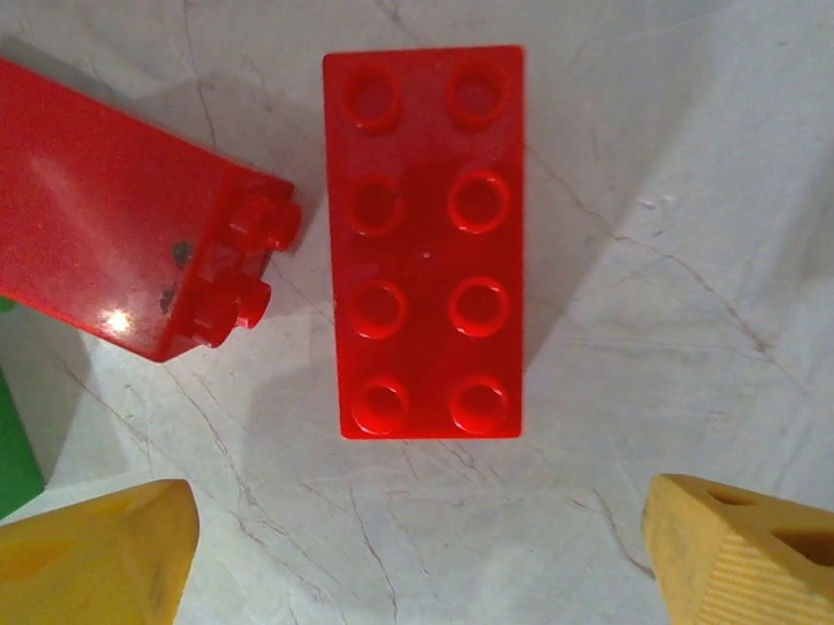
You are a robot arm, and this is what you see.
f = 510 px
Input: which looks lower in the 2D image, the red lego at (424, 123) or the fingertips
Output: the fingertips
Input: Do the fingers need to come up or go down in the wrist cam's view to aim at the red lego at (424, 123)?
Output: up
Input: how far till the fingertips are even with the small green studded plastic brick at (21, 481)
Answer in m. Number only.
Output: 0.014
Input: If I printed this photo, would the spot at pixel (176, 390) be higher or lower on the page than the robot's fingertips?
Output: higher
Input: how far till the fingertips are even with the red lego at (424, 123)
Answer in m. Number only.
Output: 0.014
